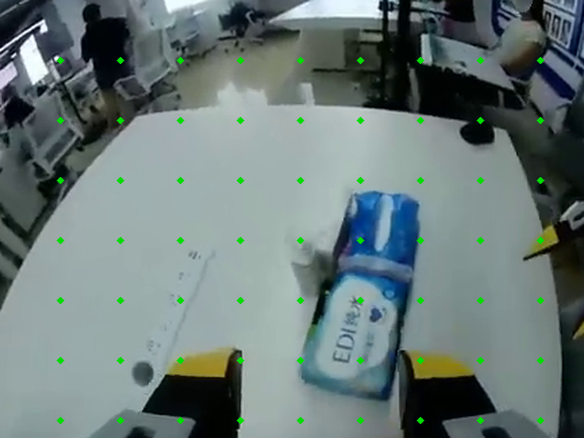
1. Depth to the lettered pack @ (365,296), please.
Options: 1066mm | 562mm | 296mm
296mm
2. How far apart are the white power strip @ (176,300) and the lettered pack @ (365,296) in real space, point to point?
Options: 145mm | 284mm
284mm
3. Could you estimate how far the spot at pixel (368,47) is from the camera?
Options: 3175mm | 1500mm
3175mm
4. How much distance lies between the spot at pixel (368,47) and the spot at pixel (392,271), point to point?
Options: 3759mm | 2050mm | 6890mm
3759mm
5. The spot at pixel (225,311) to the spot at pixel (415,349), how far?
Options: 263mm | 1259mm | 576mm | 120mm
263mm
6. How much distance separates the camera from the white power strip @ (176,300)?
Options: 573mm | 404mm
404mm
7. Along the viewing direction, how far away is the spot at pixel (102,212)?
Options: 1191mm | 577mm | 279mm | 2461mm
577mm
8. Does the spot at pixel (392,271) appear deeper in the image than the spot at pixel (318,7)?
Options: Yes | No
No
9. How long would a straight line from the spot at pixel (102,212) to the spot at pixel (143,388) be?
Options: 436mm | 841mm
436mm
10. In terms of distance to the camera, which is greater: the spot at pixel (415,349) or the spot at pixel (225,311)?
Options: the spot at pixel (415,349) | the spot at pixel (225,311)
the spot at pixel (225,311)
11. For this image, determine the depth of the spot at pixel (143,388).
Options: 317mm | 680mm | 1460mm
317mm
